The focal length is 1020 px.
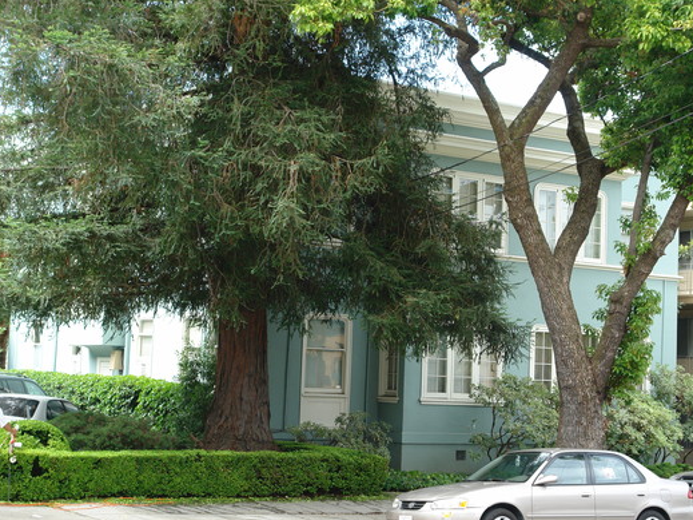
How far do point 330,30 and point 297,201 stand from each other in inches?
97.7

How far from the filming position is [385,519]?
52.5ft

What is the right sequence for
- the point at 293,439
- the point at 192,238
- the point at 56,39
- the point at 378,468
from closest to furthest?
1. the point at 56,39
2. the point at 192,238
3. the point at 378,468
4. the point at 293,439

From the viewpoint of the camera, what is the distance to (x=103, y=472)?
1576 centimetres

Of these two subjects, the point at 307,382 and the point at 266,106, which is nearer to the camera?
the point at 266,106

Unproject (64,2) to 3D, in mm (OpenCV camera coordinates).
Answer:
(-4049, -3703, 14607)

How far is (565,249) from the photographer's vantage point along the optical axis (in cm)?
1707

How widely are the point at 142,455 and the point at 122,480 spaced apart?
524 mm

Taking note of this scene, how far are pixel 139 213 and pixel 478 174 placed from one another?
10.3 meters

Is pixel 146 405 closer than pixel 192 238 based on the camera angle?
No

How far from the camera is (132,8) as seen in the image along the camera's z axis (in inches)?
610

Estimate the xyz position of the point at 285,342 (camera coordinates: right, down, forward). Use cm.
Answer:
(-138, 186, 2289)

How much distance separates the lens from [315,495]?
1815 cm

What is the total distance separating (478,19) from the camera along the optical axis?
54.3 ft

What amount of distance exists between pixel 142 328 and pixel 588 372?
15.9 m

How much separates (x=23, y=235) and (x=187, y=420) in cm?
796

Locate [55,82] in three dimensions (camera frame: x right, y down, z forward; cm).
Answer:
(-399, -243, 1392)

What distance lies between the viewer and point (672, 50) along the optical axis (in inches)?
624

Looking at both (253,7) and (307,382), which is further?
(307,382)

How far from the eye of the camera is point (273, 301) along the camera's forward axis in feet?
58.1

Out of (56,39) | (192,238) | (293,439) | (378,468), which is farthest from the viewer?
(293,439)

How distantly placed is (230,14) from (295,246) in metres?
3.91

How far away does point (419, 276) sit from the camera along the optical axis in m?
17.7
